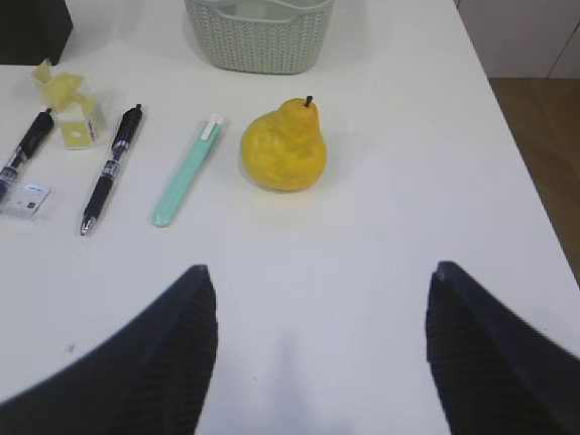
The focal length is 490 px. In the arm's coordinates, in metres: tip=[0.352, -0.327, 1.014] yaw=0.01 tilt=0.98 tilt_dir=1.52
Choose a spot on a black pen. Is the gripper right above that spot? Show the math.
Black pen: at (131, 119)
Where the gripper would land: (279, 407)
Gap right in the image ≈ -0.144 m
Gap up in the image ≈ 0.247 m
Image right, in the arm's axes = (cos(yaw), sin(yaw)) = (cos(0.01), sin(0.01)) = (1.000, 0.010)
Image up, in the arm's axes = (-sin(yaw), cos(yaw)) = (-0.010, 1.000)
Move = gap right × image right + gap up × image up = -0.144 × (1.000, 0.010) + 0.247 × (-0.010, 1.000) = (-0.146, 0.246) m
New position = tip + move = (0.352, -0.327) + (-0.146, 0.246) = (0.206, -0.081) m
Distance to move = √((-0.146)² + 0.246²) = 0.286 m
Lined up (within 0.02 m)? 0.286 ≥ 0.02, so no
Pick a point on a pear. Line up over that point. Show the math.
Pear: at (283, 146)
Where the gripper would land: (279, 407)
Gap right in the image ≈ -0.003 m
Gap up in the image ≈ 0.186 m
Image right, in the arm's axes = (cos(yaw), sin(yaw)) = (cos(0.01), sin(0.01)) = (1.000, 0.010)
Image up, in the arm's axes = (-sin(yaw), cos(yaw)) = (-0.010, 1.000)
Move = gap right × image right + gap up × image up = -0.003 × (1.000, 0.010) + 0.186 × (-0.010, 1.000) = (-0.005, 0.186) m
New position = tip + move = (0.352, -0.327) + (-0.005, 0.186) = (0.347, -0.141) m
Distance to move = √((-0.005)² + 0.186²) = 0.186 m
Lined up to begin with (within 0.02 m)? 0.186 ≥ 0.02, so no
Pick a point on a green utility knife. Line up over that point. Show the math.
Green utility knife: at (178, 190)
Where the gripper would land: (279, 407)
Gap right in the image ≈ -0.090 m
Gap up in the image ≈ 0.169 m
Image right, in the arm's axes = (cos(yaw), sin(yaw)) = (cos(0.01), sin(0.01)) = (1.000, 0.010)
Image up, in the arm's axes = (-sin(yaw), cos(yaw)) = (-0.010, 1.000)
Move = gap right × image right + gap up × image up = -0.090 × (1.000, 0.010) + 0.169 × (-0.010, 1.000) = (-0.092, 0.168) m
New position = tip + move = (0.352, -0.327) + (-0.092, 0.168) = (0.260, -0.159) m
Distance to move = √((-0.092)² + 0.168²) = 0.192 m
Lined up to begin with (within 0.02 m)? 0.192 ≥ 0.02, so no
